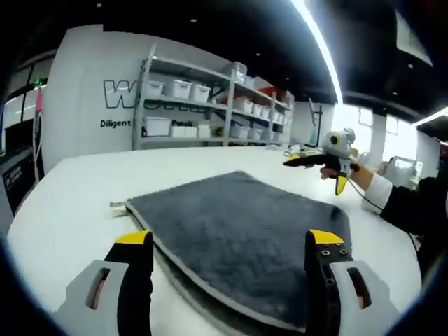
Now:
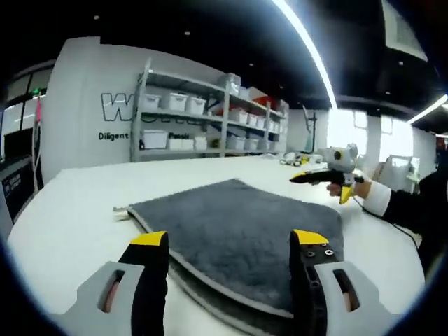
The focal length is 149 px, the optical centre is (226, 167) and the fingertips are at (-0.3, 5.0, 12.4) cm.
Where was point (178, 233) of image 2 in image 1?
[177, 232]
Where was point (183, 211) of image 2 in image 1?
[183, 207]
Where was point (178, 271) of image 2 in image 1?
[178, 278]
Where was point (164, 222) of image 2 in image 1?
[162, 219]
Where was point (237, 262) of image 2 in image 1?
[242, 268]
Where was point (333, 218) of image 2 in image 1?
[341, 217]
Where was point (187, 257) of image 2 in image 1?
[189, 263]
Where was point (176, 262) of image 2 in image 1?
[175, 267]
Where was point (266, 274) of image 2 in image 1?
[272, 283]
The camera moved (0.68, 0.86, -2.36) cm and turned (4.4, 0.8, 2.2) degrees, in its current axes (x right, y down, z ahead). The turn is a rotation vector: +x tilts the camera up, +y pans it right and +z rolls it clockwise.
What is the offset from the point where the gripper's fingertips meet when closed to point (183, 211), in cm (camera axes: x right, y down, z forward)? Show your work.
Same point in image 1: (183, 207)
Lens distortion: small
With the camera's turn undone = (183, 207) rotated by (-4.4, -0.8, -2.2) degrees = (181, 221)
Disparity in y = 221 - 211 = 10 px
Pixels from centre = 221 - 167 = 54 px
Depth = (focal length * move down - pixels from centre * move ahead) / disparity = (149 * 0.86 - 54 * (-2.36)) / 10 = (128.14 - (-127.44)) / 10 = 255.58 / 10 = 25.6 cm
Right of the camera: about -7.8 cm
Down from the camera: about 8.0 cm
From the fingertips = (right, down, depth) - fingertips = (-7.8, 8.0, 25.6) - (-0.3, 5.0, 12.4) = (-7.5, 3.0, 13.2) cm
Between the fingers? no
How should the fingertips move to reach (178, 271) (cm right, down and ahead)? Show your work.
Same point in image 1: (178, 278)
Lens distortion: too large to triangulate
Depth: about 13.7 cm
Right of the camera: about -5.7 cm
Down from the camera: about 12.2 cm
From the fingertips = (right, down, depth) - fingertips = (-5.7, 12.2, 13.7) - (-0.3, 5.0, 12.4) = (-5.4, 7.2, 1.3) cm
Between the fingers? no
